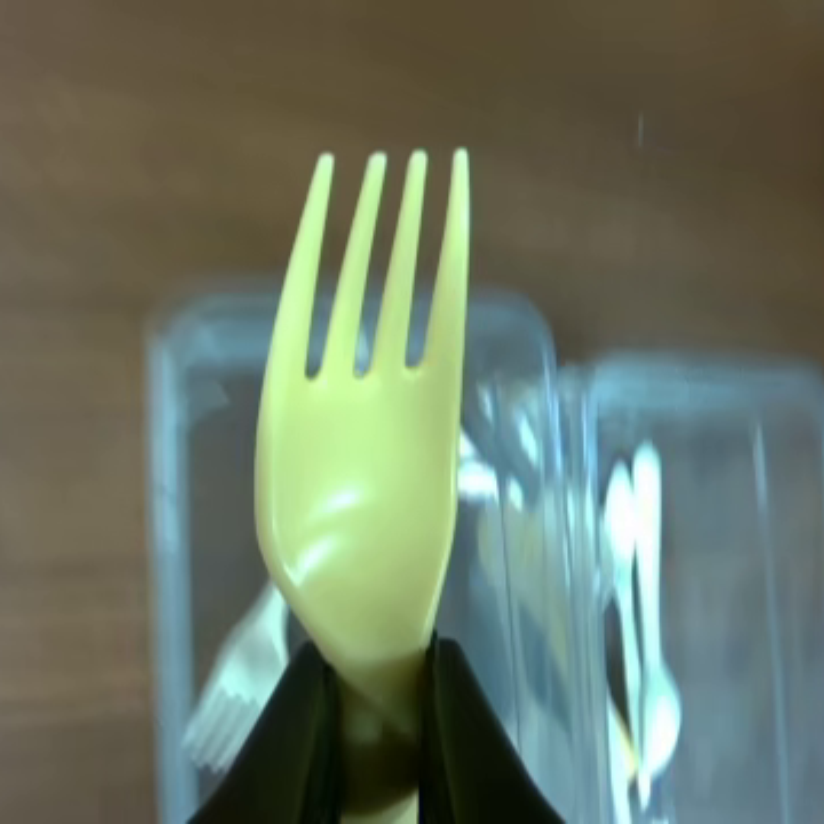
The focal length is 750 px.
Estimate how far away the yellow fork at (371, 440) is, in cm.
8.7
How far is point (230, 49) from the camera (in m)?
0.32
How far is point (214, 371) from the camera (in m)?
0.31
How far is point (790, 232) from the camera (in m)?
0.46
